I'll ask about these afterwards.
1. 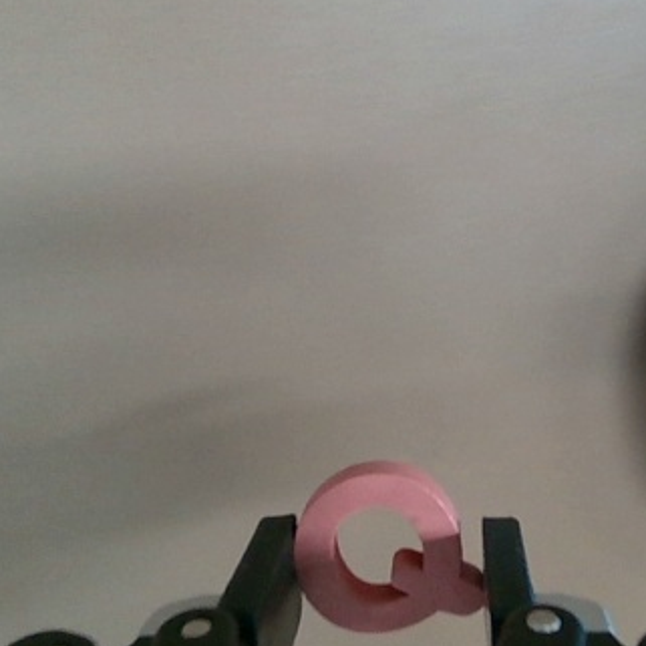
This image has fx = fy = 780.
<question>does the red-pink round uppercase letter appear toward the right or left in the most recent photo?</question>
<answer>Right.</answer>
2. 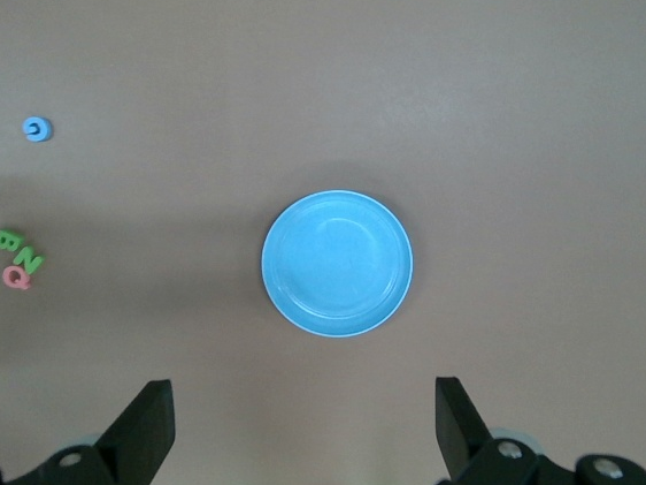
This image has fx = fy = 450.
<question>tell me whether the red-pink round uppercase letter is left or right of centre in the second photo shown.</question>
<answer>Left.</answer>
